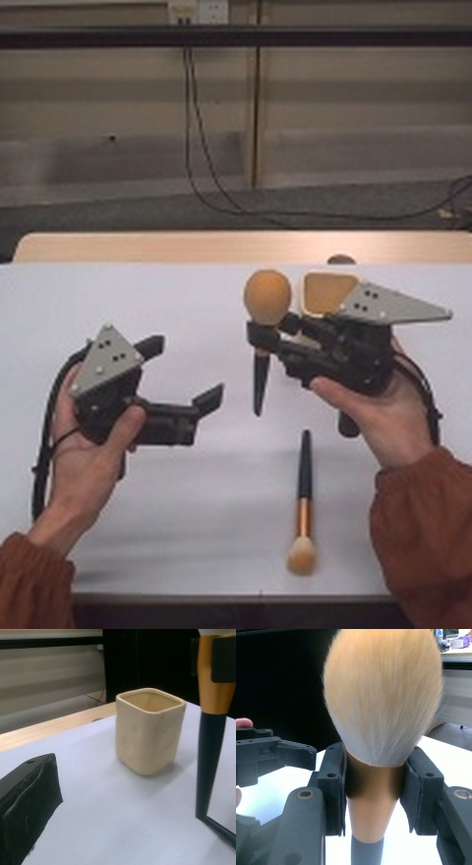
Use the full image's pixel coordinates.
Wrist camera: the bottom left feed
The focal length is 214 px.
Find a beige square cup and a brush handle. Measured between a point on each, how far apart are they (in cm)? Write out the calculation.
Beige square cup: at (151, 729), depth: about 27.8 cm
Brush handle: at (208, 762), depth: about 15.9 cm
Gap across the image: about 5.0 cm
Depth gap = 27.8 - 15.9 = 11.9 cm
Distance = sqrt(gap across the image^2 + depth gap^2) = sqrt(5.0^2 + 11.9^2) = 12.9 cm
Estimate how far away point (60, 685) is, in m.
1.563
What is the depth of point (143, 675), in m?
1.130
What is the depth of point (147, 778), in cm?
32.9
